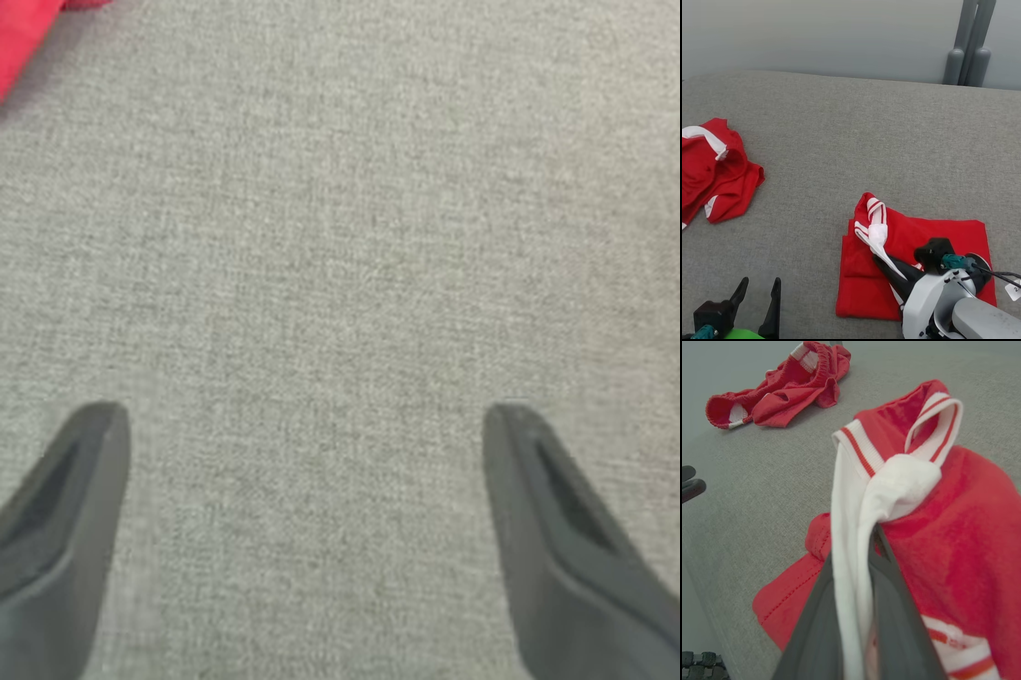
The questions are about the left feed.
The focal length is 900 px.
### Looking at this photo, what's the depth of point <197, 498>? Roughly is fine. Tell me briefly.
Its depth is about 151mm.

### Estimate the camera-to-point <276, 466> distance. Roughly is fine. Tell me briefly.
The depth is 157mm.

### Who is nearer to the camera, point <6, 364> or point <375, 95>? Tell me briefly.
The nearer one is point <6, 364>.

